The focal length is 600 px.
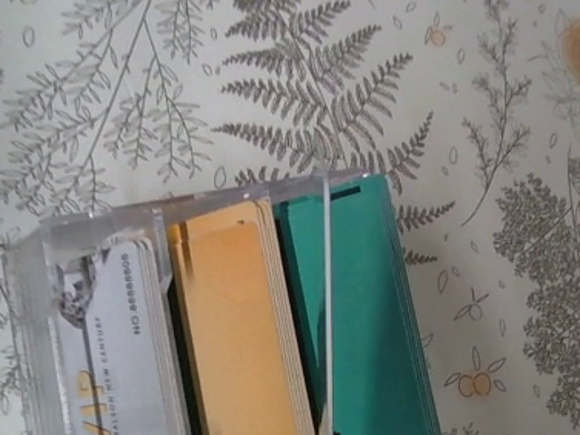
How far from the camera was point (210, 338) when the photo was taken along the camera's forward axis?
189 mm

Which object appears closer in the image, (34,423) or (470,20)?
(34,423)

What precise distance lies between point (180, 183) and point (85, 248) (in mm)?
56

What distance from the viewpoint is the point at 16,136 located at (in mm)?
228

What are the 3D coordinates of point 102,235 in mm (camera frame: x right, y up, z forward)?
(-59, -6, 192)

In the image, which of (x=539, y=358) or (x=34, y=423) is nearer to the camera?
(x=34, y=423)

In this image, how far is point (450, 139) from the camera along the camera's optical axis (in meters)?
0.279

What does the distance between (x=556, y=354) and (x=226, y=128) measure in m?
0.181

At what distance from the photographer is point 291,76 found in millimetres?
264

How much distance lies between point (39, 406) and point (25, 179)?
0.270ft

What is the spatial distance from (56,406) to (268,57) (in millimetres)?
161

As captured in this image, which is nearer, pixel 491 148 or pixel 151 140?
pixel 151 140

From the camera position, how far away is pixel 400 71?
0.918ft

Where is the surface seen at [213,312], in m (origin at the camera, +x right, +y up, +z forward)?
(-0.024, -0.030, 0.189)

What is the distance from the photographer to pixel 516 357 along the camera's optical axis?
265 mm

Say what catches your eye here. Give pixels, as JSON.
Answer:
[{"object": "clear tray", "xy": [56, 337]}, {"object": "thin card", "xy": [326, 322]}]

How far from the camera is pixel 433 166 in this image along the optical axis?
274mm

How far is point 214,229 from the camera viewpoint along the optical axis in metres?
0.191
